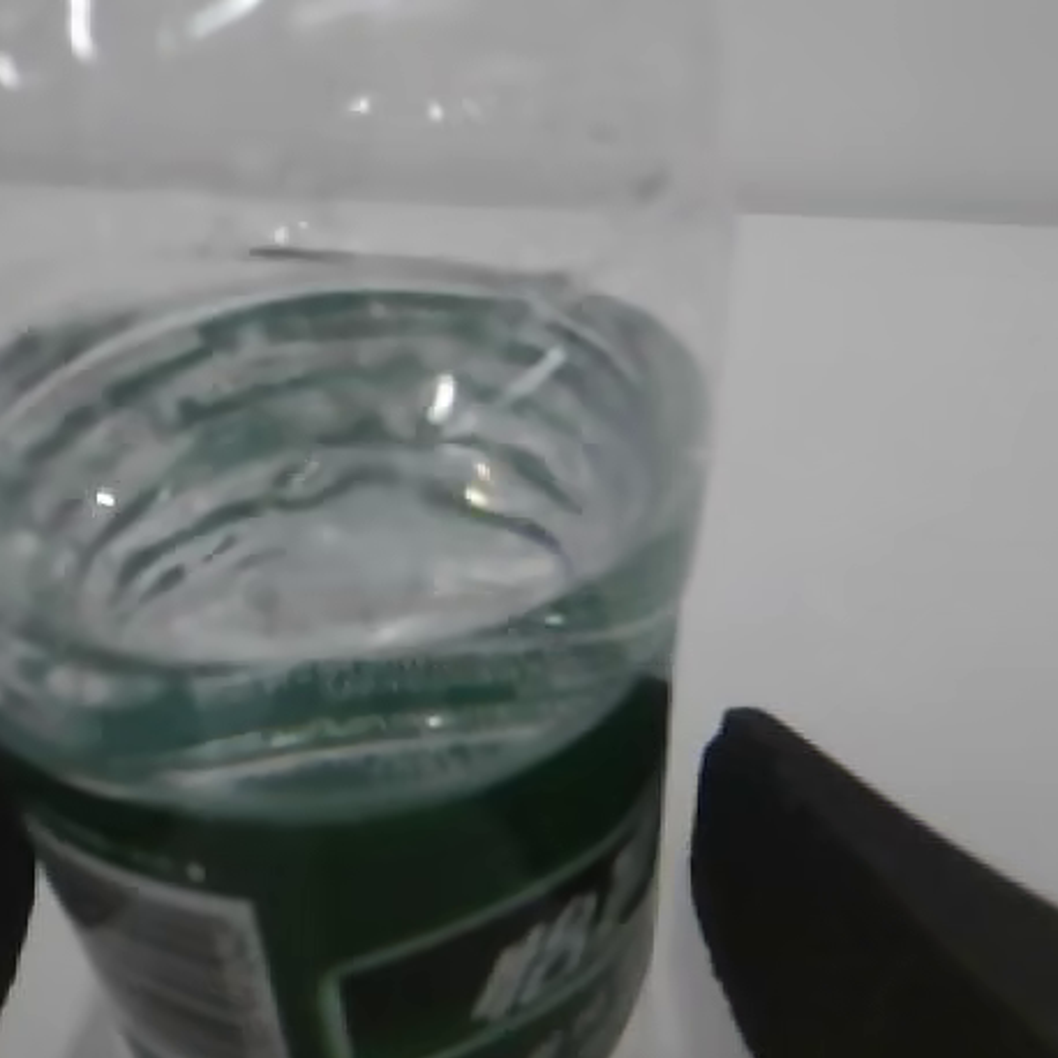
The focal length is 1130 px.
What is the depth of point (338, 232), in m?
0.350
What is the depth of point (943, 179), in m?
0.332
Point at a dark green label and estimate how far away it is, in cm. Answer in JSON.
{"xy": [423, 957], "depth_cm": 8.2}
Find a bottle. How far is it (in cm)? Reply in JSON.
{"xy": [373, 830], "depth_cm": 7.3}
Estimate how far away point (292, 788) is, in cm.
7.3
